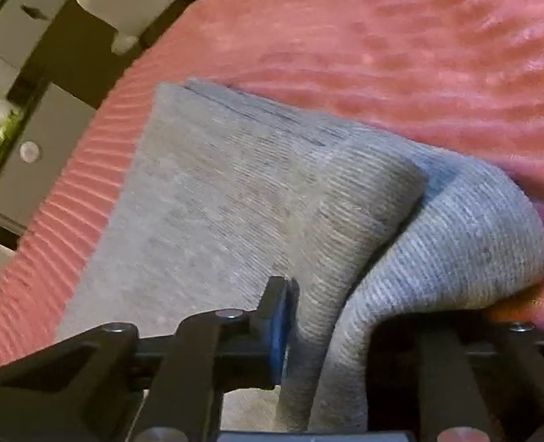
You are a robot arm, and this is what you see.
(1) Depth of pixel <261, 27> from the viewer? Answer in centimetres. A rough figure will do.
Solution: 32 cm
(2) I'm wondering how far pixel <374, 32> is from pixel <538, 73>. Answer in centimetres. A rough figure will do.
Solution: 10 cm
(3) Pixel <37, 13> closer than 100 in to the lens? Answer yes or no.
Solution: Yes
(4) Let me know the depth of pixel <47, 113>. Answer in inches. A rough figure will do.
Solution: 51 in
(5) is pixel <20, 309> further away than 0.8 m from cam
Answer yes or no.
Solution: No
